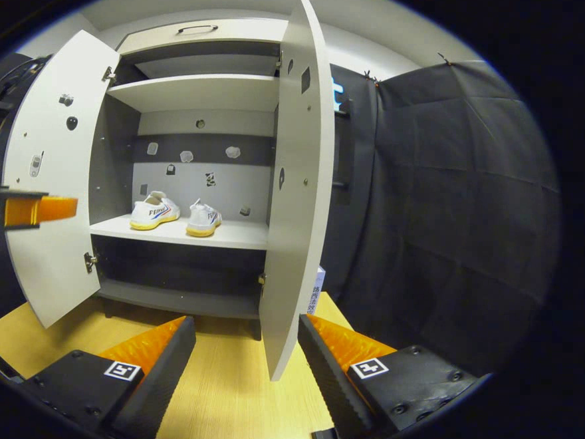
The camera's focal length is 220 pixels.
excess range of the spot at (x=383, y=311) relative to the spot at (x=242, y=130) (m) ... 0.224
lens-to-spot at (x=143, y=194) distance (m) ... 0.603
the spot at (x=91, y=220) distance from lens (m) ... 0.354
